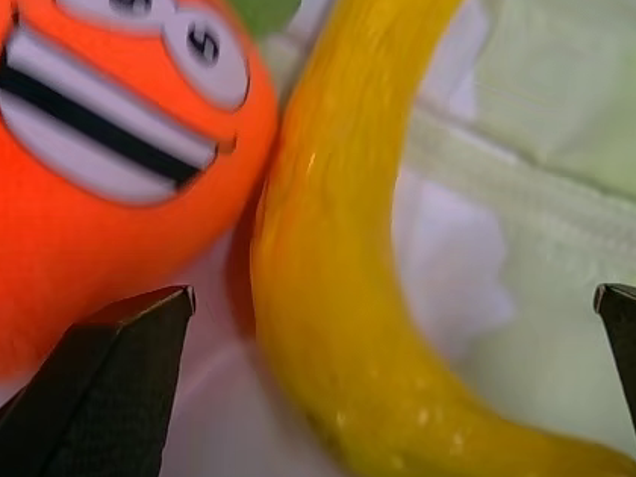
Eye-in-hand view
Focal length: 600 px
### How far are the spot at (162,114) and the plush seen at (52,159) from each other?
20mm.

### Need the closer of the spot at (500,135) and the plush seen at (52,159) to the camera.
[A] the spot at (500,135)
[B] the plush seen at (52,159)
B

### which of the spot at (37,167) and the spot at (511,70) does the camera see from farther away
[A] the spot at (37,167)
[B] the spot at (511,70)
B

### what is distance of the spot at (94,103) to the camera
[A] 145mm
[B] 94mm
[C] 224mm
B

